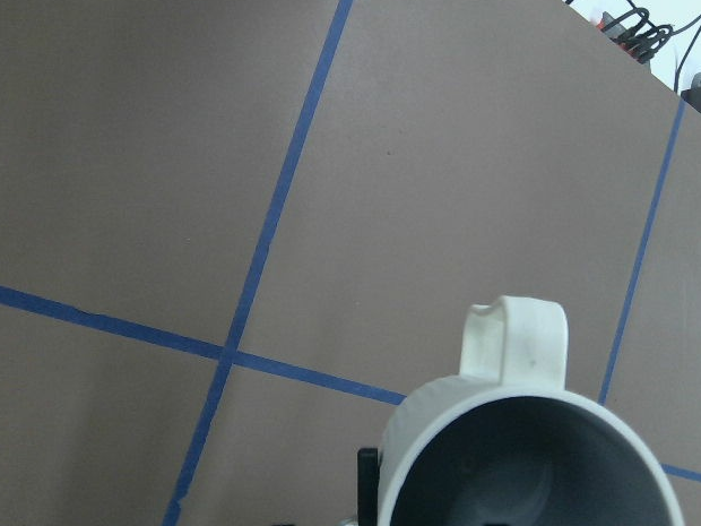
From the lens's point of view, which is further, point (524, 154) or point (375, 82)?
point (524, 154)

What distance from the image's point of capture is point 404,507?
0.191 m

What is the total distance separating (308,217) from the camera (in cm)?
39.3

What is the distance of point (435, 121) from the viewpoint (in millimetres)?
441

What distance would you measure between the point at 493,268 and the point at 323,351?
0.582 ft

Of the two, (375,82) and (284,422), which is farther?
(375,82)

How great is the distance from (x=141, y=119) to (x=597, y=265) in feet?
1.452

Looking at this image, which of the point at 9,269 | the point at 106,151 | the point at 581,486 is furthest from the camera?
the point at 106,151

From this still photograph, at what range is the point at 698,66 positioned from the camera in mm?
763

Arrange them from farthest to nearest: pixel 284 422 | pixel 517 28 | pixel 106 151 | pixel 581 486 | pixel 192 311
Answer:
pixel 517 28, pixel 284 422, pixel 192 311, pixel 106 151, pixel 581 486

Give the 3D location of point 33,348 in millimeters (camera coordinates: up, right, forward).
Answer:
(-52, -191, 317)

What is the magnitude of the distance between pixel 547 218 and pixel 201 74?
33.4 cm

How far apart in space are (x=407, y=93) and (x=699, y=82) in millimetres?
577

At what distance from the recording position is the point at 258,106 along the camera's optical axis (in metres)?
0.374

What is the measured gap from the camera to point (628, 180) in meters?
0.550

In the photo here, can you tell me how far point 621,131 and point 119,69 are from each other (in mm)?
475

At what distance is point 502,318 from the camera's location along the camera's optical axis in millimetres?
164

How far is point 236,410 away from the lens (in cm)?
37.3

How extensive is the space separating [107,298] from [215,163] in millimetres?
113

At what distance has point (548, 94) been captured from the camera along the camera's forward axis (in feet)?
1.629

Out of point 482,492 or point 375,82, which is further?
point 375,82

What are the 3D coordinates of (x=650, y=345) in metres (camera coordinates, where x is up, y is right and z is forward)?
(-0.091, 0.331, 0.576)

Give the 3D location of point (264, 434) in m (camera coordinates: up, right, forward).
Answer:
(-0.125, -0.063, 0.383)
